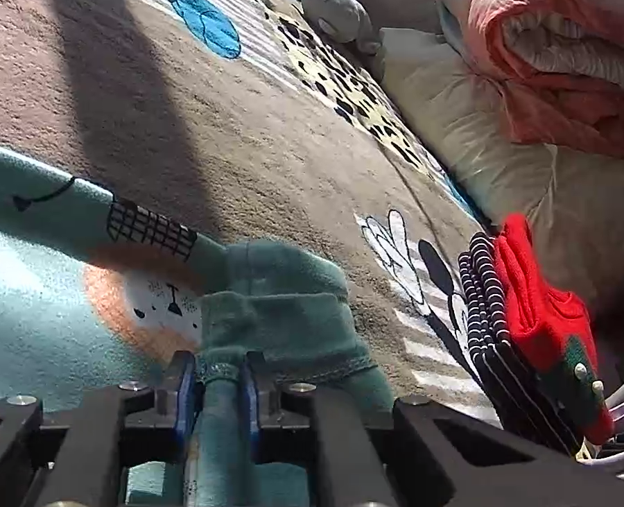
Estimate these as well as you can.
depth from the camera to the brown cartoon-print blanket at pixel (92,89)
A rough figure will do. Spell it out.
Twenty-two centimetres.
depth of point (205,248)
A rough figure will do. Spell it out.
Nineteen centimetres.
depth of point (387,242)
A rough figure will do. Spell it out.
Forty-one centimetres.
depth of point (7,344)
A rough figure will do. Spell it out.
Twelve centimetres.
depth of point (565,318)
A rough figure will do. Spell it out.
Fifty-one centimetres.
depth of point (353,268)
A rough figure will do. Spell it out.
Thirty-two centimetres.
